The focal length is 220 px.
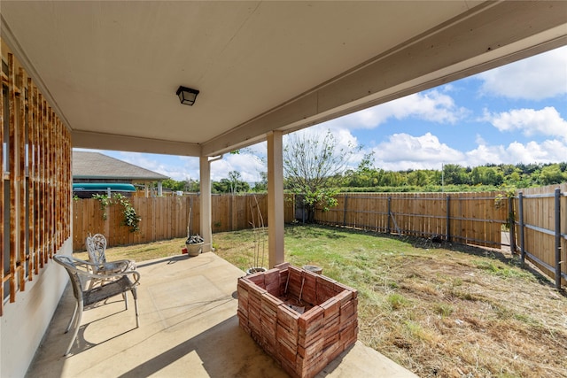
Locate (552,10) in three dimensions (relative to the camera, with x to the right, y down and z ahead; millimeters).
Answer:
(1422, -946, 1180)

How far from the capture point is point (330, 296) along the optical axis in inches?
88.8

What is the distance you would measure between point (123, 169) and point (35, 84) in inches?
442

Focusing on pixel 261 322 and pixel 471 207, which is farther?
pixel 471 207

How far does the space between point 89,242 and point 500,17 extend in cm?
477

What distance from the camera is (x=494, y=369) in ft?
6.13

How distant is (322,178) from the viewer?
9547 millimetres

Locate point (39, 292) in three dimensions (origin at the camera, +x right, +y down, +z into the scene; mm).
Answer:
(-2335, 992, 2135)

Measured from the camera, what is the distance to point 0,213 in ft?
4.19

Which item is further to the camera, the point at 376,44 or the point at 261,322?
the point at 261,322

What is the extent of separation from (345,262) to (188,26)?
4466 millimetres

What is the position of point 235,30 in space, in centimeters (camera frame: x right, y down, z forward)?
(-34, -111, 156)

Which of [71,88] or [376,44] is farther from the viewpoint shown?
[71,88]

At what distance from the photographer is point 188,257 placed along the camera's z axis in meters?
4.97

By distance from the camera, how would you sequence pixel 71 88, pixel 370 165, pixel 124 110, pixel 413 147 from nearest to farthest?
1. pixel 71 88
2. pixel 124 110
3. pixel 370 165
4. pixel 413 147

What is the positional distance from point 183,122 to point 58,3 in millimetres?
2458

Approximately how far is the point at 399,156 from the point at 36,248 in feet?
107

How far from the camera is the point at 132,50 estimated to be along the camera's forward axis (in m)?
1.79

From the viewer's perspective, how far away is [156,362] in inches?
76.0

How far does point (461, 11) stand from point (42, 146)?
12.0 ft

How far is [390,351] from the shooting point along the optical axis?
6.73 feet

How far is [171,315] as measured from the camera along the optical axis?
2.66 m

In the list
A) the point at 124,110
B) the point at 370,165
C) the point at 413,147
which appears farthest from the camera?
the point at 413,147
